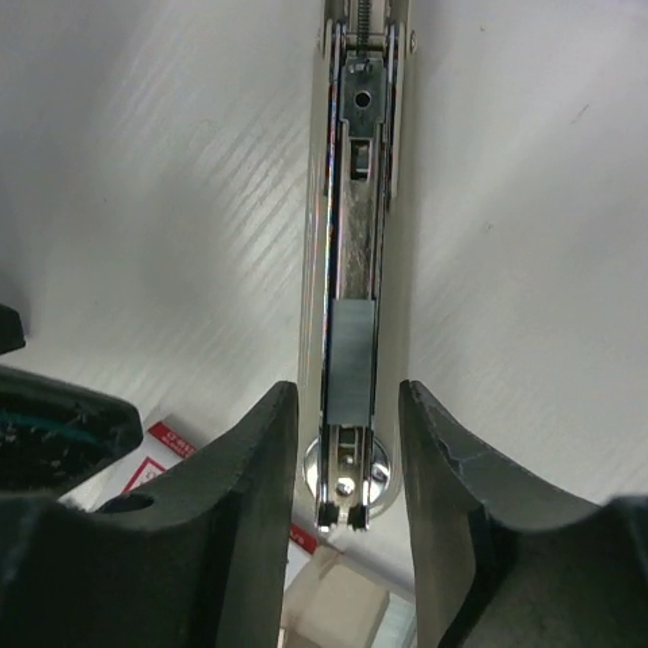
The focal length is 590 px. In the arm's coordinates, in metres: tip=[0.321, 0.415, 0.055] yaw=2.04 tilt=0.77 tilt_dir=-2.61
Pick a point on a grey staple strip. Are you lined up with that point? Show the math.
Grey staple strip: at (354, 311)
Where the gripper would land if lowered vertically: (350, 381)
Error right in the image ≈ 0.001 m
Error up in the image ≈ 0.020 m
Image right, in the arm's axes = (cos(yaw), sin(yaw)) = (cos(2.04), sin(2.04)) = (-0.452, 0.892)
Image up, in the arm's axes = (-sin(yaw), cos(yaw)) = (-0.892, -0.452)
Move = error right × image right + error up × image up = 0.001 × (-0.452, 0.892) + 0.020 × (-0.892, -0.452) = (-0.018, -0.008) m
New position = tip + move = (0.321, 0.415) + (-0.018, -0.008) = (0.303, 0.407) m
Length of the move = √((-0.018)² + (-0.008)²) = 0.01970 m
Lined up (within 0.02 m)? 0.01970 < 0.02, so yes
